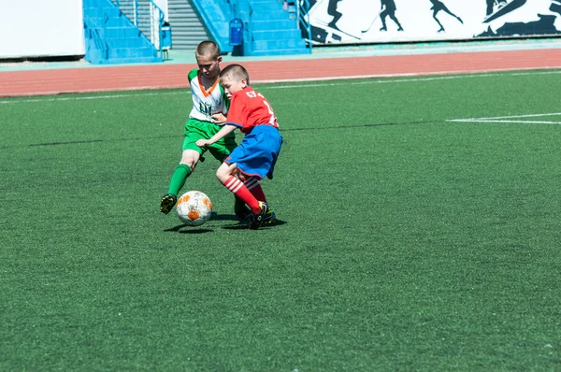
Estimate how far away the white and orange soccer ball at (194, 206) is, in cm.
1184.1
